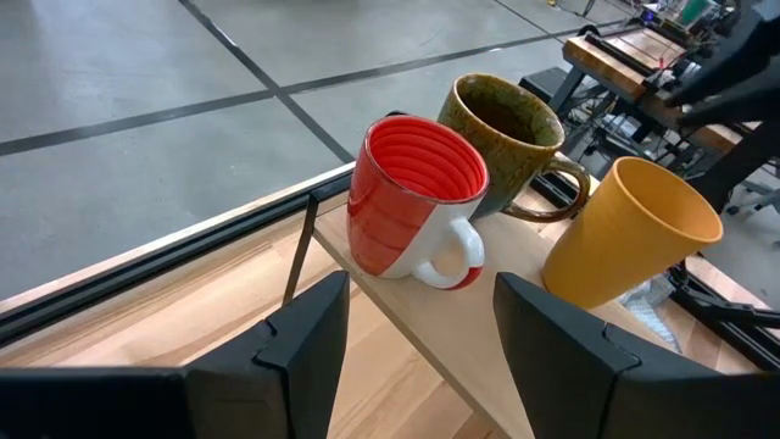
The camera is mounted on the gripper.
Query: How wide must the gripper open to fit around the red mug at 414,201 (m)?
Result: 0.087 metres
